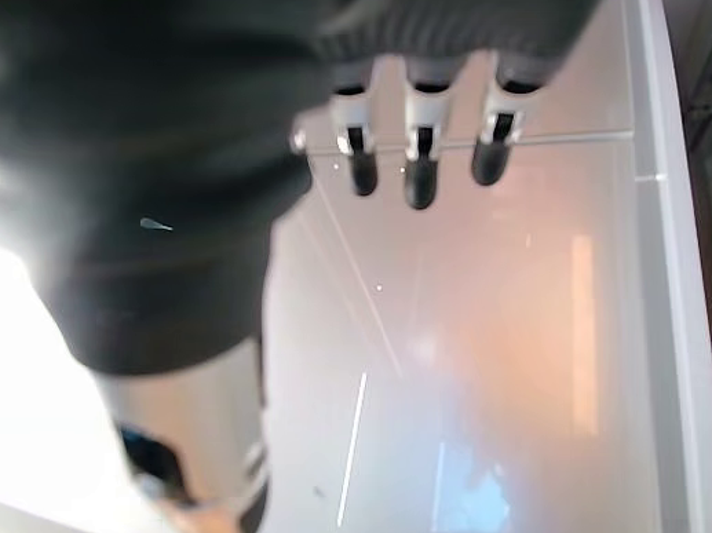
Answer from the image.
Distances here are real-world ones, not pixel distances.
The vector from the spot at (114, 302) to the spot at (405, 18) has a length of 0.06 m.
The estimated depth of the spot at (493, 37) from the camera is 0.08 m.
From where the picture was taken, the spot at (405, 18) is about 0.07 m away.
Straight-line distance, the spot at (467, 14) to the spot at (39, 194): 0.06 m.
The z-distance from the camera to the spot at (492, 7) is 0.07 m.
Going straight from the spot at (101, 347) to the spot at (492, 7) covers 0.08 m.
